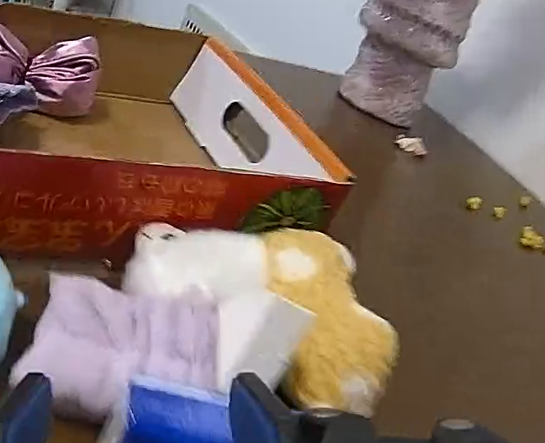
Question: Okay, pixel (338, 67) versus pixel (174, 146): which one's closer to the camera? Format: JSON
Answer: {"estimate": "pixel (174, 146)"}

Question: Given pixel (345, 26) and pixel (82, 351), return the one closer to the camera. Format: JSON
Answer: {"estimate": "pixel (82, 351)"}

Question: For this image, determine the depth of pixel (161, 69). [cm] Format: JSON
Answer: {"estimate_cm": 49.5}

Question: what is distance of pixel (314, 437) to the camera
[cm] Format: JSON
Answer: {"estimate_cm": 10.5}

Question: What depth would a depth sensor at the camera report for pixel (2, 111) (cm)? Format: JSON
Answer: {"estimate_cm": 32.3}

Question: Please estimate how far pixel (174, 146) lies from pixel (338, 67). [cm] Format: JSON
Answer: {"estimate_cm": 75.6}

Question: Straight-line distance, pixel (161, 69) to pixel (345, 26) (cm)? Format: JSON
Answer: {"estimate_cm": 72.0}

